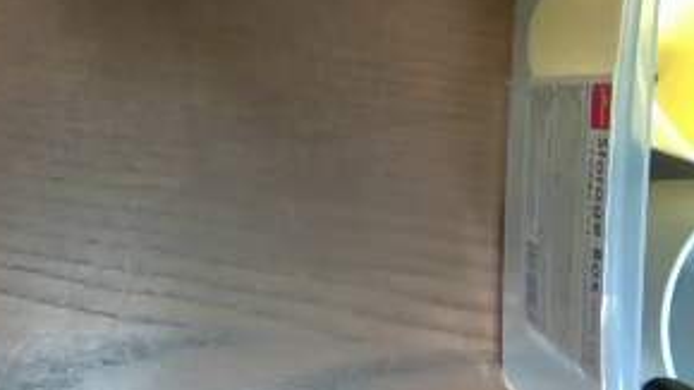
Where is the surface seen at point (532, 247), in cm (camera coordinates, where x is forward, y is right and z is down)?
(26.8, 6.0, 1.7)

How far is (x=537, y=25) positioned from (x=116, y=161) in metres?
0.148

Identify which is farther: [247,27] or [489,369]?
[489,369]

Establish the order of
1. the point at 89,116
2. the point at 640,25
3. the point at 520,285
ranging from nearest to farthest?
the point at 640,25 < the point at 89,116 < the point at 520,285

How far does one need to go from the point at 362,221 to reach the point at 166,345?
8.2cm

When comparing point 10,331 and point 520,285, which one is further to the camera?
point 520,285

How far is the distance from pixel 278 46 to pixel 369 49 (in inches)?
1.26

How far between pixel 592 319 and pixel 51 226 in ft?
0.561

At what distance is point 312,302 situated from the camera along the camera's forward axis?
0.281 meters

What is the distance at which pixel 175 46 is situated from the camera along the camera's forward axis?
0.259 m

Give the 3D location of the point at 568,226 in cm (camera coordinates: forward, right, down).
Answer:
(23.1, 6.1, 0.8)

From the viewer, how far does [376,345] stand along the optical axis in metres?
0.289

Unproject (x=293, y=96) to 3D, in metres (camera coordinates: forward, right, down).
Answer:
(0.270, -0.019, -0.034)

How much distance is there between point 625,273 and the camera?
0.195 m

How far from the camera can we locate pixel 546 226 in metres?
0.252

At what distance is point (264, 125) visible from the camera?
26.9 cm

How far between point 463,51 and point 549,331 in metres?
0.099

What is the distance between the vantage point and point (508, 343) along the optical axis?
29.5cm

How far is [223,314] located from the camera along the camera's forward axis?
0.901 ft

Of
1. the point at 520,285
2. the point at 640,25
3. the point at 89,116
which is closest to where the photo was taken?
the point at 640,25

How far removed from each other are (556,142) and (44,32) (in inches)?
6.61

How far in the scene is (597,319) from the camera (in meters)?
0.203

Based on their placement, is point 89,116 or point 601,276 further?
point 89,116
